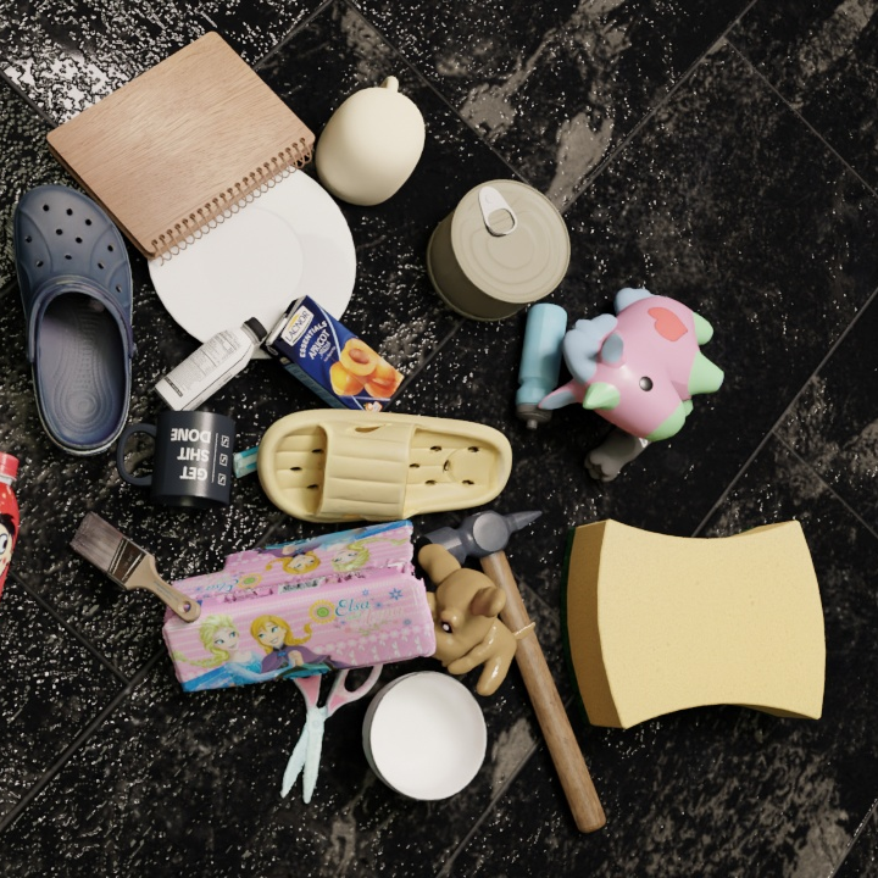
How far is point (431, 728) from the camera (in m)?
0.997
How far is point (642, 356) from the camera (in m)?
1.066
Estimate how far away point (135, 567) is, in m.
0.974
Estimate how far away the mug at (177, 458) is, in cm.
101.3
